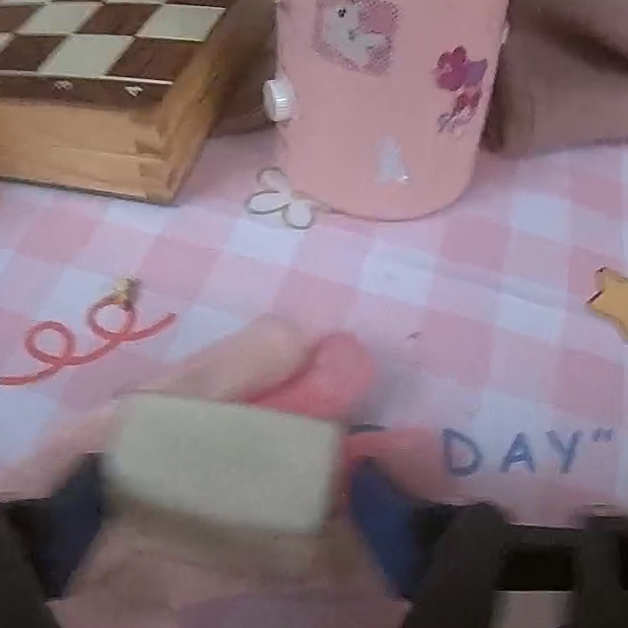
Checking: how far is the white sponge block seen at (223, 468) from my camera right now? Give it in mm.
about 137 mm
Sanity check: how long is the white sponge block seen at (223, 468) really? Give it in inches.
about 1.9 in
